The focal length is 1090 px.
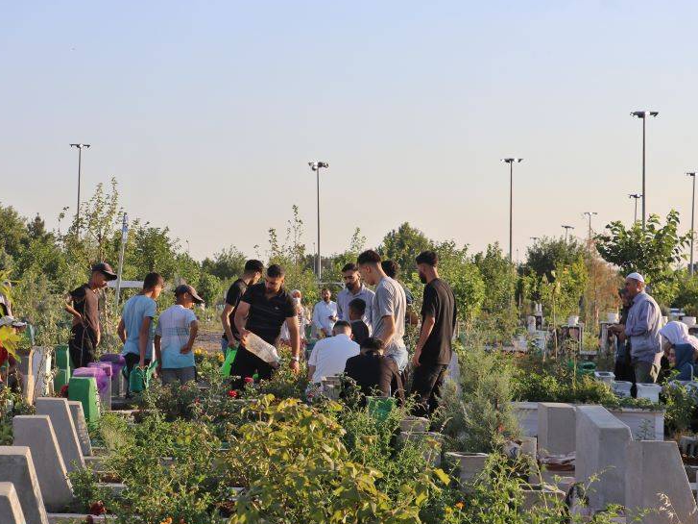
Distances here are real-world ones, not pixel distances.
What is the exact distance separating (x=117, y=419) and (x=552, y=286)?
1434 centimetres

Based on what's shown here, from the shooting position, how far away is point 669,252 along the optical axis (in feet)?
65.0

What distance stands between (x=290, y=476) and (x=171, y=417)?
565cm

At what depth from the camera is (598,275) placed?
123 ft

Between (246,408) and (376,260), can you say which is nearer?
(246,408)

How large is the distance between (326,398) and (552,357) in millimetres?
6289

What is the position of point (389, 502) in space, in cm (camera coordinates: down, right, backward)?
(119, 20, -538)

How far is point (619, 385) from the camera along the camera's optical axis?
11816mm

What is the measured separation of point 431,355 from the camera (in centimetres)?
979

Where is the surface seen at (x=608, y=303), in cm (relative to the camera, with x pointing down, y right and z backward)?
(127, 797, -3382)

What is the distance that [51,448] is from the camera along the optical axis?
7.26m

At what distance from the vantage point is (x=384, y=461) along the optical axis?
22.2 ft

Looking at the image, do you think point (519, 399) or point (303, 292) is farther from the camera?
point (303, 292)

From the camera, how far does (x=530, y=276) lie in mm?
37257

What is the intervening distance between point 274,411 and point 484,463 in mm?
1928

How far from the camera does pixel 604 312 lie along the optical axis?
3097cm

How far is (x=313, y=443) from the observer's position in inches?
211

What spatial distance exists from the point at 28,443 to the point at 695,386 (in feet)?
23.4

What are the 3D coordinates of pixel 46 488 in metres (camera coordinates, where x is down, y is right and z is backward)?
(1.53, -2.04, -7.24)

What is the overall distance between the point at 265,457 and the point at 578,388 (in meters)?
6.82

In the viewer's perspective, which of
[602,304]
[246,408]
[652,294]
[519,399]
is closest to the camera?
[246,408]

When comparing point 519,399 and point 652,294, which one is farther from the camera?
point 652,294

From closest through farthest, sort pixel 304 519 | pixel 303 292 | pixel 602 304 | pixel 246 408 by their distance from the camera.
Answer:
pixel 304 519 < pixel 246 408 < pixel 303 292 < pixel 602 304
